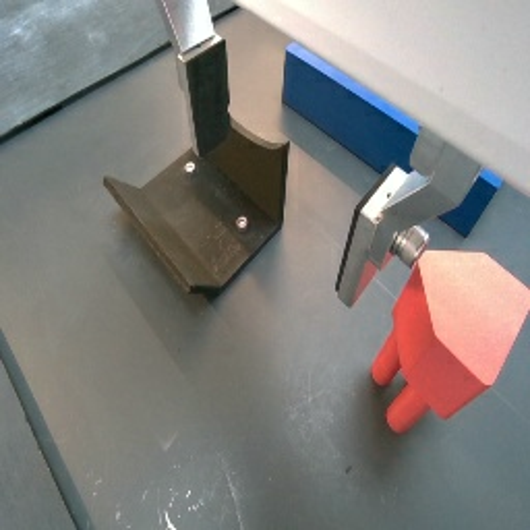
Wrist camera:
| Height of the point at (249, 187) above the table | 0.017 m |
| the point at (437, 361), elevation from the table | 0.090 m |
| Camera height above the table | 0.235 m |
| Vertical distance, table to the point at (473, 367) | 0.100 m |
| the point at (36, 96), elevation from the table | 0.015 m |
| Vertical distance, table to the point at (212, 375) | 0.000 m |
